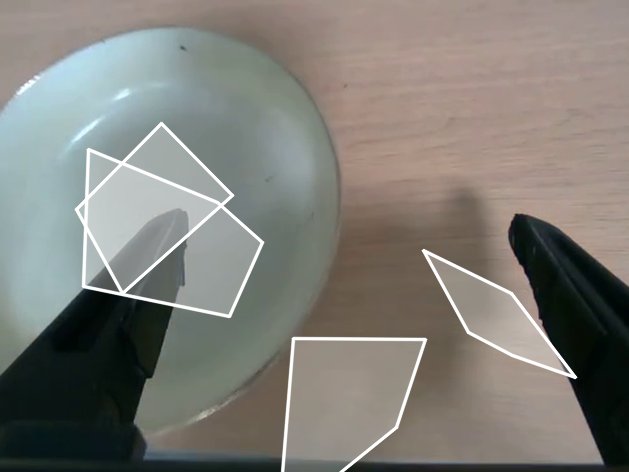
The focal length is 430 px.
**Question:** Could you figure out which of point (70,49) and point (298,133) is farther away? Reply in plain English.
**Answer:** Point (70,49) is the farther one.

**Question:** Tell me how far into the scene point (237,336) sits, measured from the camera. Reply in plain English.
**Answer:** Maybe 14.8 centimetres.

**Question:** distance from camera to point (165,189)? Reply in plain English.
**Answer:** Its depth is about 17.0 centimetres.

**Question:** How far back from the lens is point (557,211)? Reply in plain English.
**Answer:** Maybe 14.5 centimetres.

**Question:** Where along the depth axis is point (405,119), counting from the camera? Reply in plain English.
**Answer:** I'd say 16.5 centimetres.

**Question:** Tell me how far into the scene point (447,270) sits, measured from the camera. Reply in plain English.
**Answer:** It's 14.5 centimetres away.

